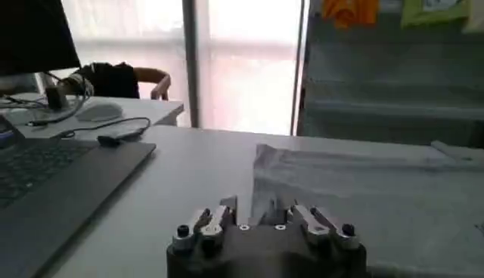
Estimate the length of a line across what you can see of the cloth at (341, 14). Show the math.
True size ~ 18.3 cm
Edge pixels: (321, 14), (376, 14)
Size in the image = 376 - 321 = 55 px
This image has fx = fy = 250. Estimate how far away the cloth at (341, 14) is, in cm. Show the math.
Distance from the camera = focal length * true size / size in the image = 250 * 18.3 / 55 = 83.2 cm
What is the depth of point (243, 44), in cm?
153.6
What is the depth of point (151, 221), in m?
0.284
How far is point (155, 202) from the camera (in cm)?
31.8
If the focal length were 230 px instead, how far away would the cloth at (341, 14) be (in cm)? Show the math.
Distance from the camera = focal length * true size / size in the image = 230 * 18.3 / 55 = 76.5 cm
